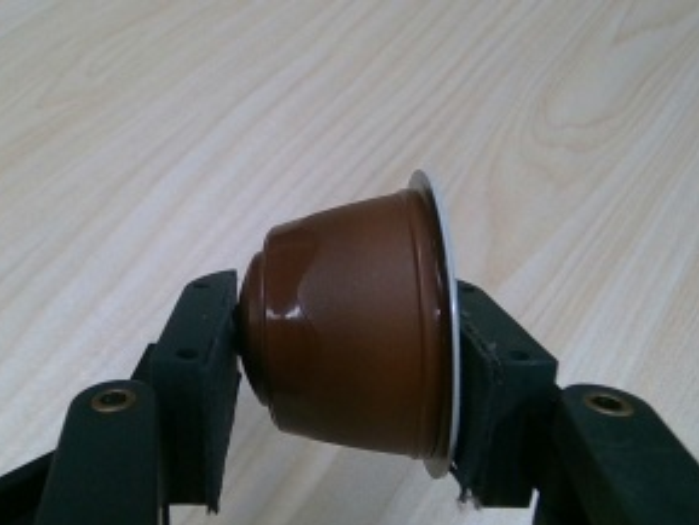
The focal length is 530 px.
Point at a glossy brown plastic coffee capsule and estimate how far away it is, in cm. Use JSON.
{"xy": [351, 325], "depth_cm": 8.4}
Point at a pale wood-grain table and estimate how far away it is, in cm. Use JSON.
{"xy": [15, 146], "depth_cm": 21.1}
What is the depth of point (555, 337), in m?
0.179
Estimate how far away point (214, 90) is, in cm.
22.9
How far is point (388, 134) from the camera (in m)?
0.220
